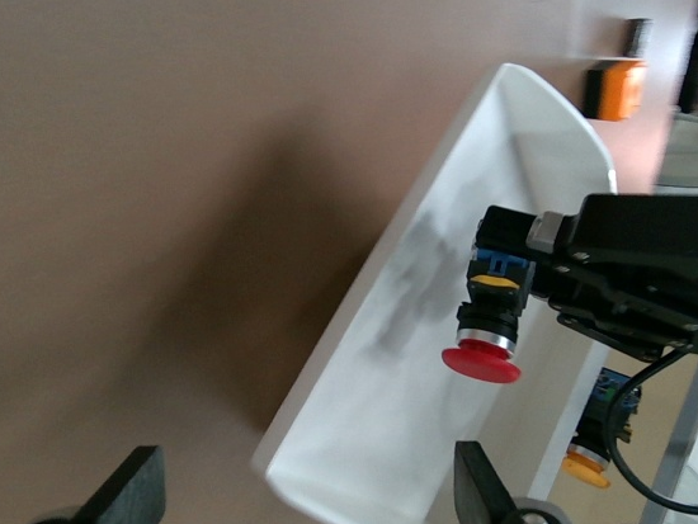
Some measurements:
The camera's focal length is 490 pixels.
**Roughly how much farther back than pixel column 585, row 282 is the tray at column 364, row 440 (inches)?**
2.2

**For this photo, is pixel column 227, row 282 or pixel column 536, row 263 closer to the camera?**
pixel column 536, row 263

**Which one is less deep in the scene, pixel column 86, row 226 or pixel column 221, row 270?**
pixel column 86, row 226

